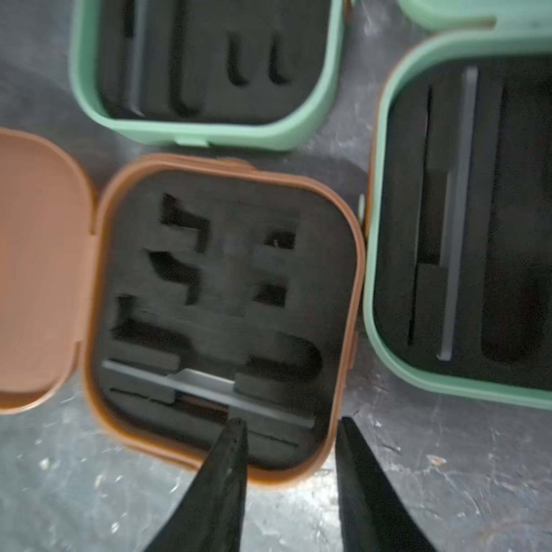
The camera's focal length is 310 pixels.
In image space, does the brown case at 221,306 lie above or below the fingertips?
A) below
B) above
B
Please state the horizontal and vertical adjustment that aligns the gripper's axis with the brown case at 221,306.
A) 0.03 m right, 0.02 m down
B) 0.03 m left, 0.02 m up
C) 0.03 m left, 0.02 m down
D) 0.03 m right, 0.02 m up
B
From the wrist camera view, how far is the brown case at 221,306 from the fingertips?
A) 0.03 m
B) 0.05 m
B
